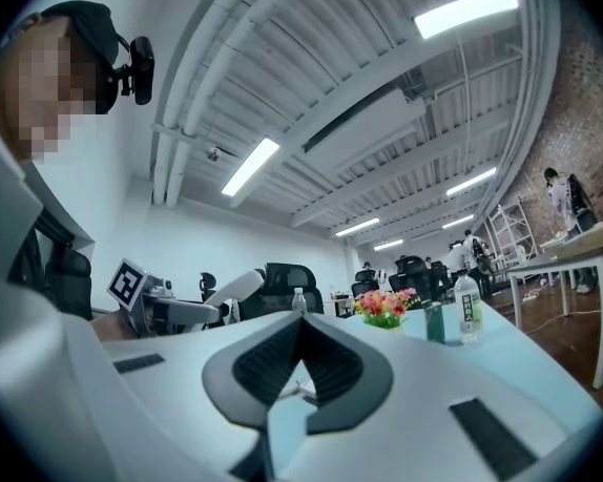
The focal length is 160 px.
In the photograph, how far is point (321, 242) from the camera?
179.85 inches

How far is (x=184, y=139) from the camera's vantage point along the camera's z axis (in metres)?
1.233

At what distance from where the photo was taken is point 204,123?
1.594 meters

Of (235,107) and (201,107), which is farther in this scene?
(235,107)

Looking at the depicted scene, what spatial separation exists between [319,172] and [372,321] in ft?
8.959

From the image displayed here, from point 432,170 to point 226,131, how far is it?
3.990m

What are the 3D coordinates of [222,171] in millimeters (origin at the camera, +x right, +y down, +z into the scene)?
(-1392, -1196, 2464)

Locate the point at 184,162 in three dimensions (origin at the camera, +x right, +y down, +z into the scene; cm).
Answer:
(-144.1, -94.4, 155.9)

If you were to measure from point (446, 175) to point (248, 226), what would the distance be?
478.2 cm

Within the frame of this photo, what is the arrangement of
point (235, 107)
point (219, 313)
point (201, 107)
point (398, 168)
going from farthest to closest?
point (398, 168), point (235, 107), point (201, 107), point (219, 313)

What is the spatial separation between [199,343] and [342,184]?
11.038 feet

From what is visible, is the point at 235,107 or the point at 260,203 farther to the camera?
the point at 260,203

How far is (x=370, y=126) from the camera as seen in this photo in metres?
1.556

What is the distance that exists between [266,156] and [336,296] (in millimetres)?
2859

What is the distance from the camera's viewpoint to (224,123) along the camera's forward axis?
1.667 m

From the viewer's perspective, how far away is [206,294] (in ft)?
4.718

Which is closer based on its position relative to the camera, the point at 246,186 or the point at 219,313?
the point at 219,313

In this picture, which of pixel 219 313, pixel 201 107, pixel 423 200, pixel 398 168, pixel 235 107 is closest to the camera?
pixel 219 313

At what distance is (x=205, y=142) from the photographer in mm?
1872

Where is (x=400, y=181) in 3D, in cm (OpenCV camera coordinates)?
(219.5, -130.8, 301.2)

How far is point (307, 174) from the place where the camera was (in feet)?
8.907

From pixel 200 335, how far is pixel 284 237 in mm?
3711

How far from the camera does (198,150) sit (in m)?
1.948
